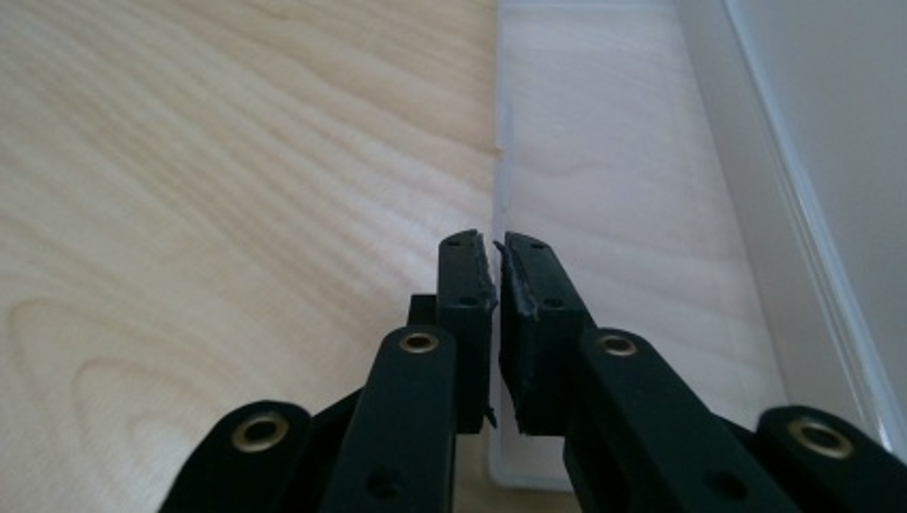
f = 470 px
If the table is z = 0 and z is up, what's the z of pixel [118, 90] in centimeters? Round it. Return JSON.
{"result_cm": 0}
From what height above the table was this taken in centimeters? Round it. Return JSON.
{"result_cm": 11}
